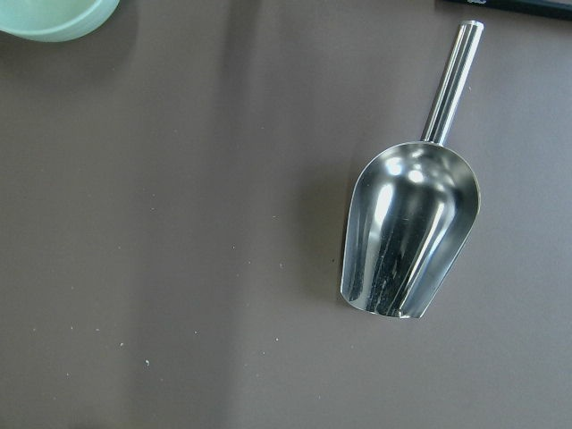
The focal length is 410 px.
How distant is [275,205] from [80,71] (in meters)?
0.206

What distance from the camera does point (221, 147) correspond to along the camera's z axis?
35.8cm

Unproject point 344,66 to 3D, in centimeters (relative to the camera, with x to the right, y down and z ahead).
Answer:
(5.0, -12.7, 35.9)

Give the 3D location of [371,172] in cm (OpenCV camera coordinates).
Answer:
(6.5, -3.1, 31.8)

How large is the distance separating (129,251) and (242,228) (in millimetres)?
100

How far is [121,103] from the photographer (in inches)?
14.15

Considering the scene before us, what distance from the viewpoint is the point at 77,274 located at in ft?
1.173

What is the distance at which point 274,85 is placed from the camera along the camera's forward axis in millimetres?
359

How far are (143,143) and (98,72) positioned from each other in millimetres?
73

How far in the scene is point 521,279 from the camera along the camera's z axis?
35.5 cm

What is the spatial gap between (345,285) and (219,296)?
0.108m

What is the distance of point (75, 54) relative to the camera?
36.0cm

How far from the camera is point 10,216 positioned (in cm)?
35.8

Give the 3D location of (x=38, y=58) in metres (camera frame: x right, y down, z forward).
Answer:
(-0.217, -0.136, 0.361)

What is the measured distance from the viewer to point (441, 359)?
1.165ft

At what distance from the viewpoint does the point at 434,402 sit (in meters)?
0.354

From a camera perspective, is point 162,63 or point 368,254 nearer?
point 368,254

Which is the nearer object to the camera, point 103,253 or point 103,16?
point 103,16

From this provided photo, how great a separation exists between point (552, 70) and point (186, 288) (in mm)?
370

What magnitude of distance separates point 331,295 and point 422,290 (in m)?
0.075
